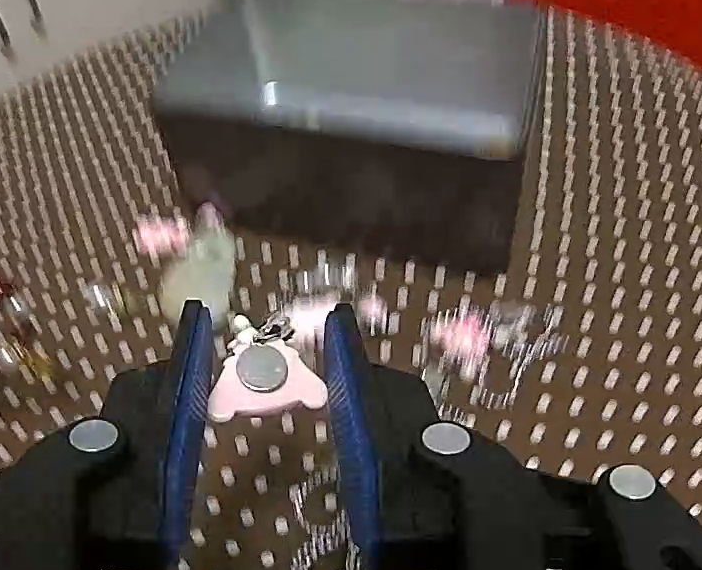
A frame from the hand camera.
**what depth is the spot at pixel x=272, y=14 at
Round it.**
25 cm

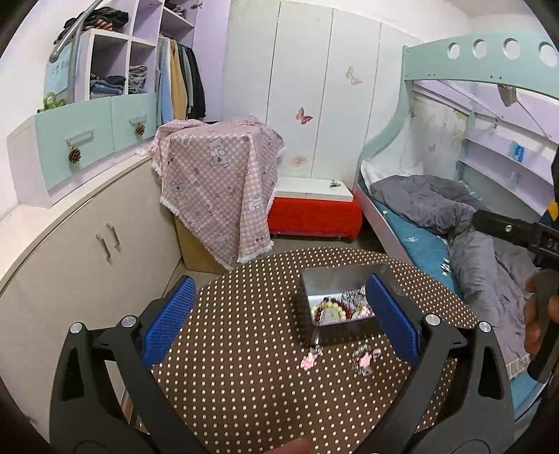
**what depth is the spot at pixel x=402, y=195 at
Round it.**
125 cm

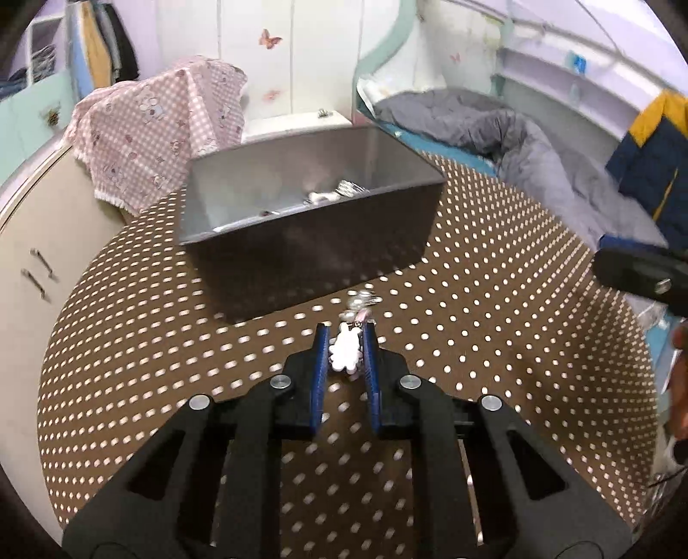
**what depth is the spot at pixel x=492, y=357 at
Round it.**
13 cm

